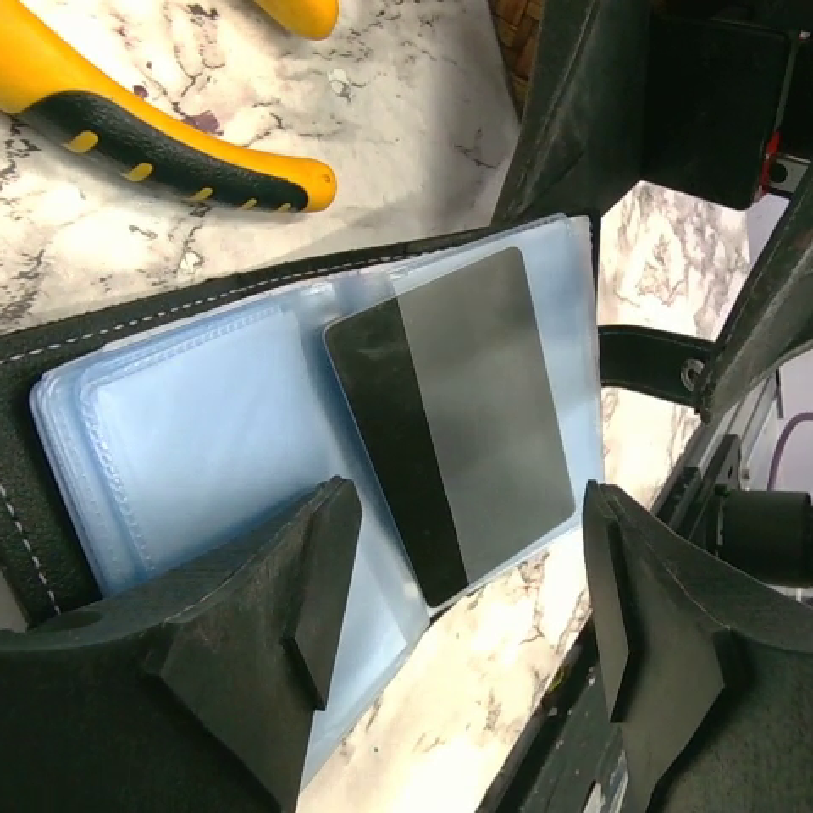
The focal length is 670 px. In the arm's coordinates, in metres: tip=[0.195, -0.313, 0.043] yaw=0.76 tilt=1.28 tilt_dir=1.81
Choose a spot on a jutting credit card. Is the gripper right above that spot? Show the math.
Jutting credit card: pixel (458, 407)
Spot straight below the gripper: (396, 498)
Error right in the image ≈ 0.008 m
Error up in the image ≈ 0.021 m
Image right, in the arm's axes = (cos(yaw), sin(yaw)) = (cos(0.76), sin(0.76)) = (0.725, 0.689)
Image up, in the arm's axes = (-sin(yaw), cos(yaw)) = (-0.689, 0.725)
Move = error right × image right + error up × image up = 0.008 × (0.725, 0.689) + 0.021 × (-0.689, 0.725) = (-0.009, 0.021) m
Goal = tip + move = (0.195, -0.313) + (-0.009, 0.021) = (0.186, -0.292) m
Distance to move = √((-0.009)² + 0.021²) = 0.023 m
Lined up (within 0.02 m)? 0.023 ≥ 0.02, so no
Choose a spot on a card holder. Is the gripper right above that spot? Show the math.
Card holder: pixel (17, 492)
Spot straight below the gripper: (396, 498)
Error right in the image ≈ -0.079 m
Error up in the image ≈ 0.002 m
Image right, in the arm's axes = (cos(yaw), sin(yaw)) = (cos(0.76), sin(0.76)) = (0.725, 0.689)
Image up, in the arm's axes = (-sin(yaw), cos(yaw)) = (-0.689, 0.725)
Move = error right × image right + error up × image up = -0.079 × (0.725, 0.689) + 0.002 × (-0.689, 0.725) = (-0.059, -0.053) m
Goal = tip + move = (0.195, -0.313) + (-0.059, -0.053) = (0.136, -0.366) m
Distance to move = √((-0.059)² + (-0.053)²) = 0.079 m
Lined up (within 0.02 m)? 0.079 ≥ 0.02, so no
